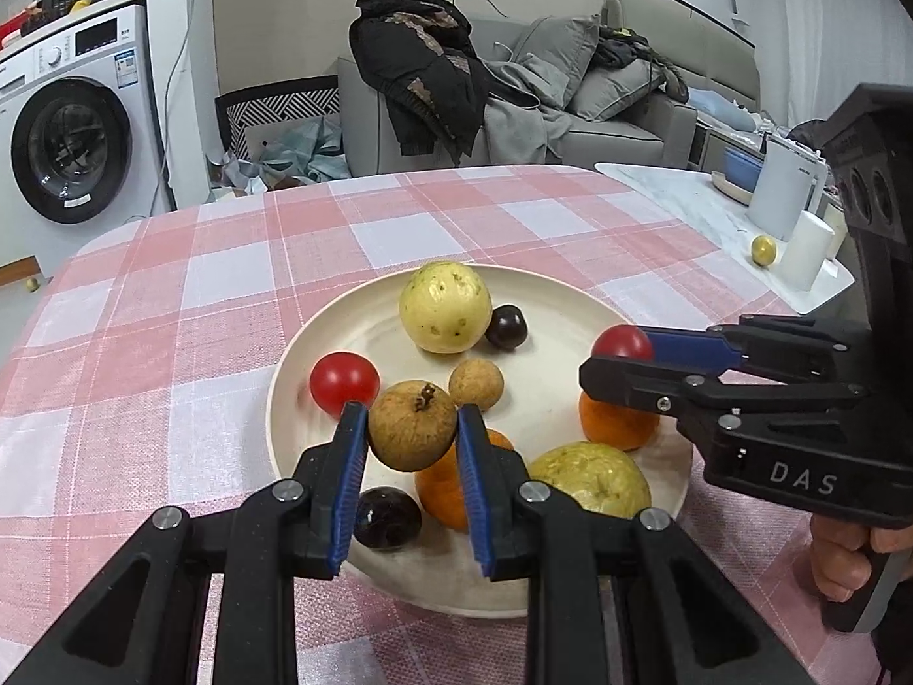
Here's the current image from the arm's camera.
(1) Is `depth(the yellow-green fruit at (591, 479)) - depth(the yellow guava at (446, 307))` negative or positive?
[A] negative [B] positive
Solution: [A] negative
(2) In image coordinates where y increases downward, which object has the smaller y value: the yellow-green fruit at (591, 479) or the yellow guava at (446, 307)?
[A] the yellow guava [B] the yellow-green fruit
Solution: [A] the yellow guava
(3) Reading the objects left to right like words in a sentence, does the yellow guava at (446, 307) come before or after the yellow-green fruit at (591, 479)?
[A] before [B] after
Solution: [A] before
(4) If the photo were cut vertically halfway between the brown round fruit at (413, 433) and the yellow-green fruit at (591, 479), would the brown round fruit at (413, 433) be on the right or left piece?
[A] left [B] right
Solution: [A] left
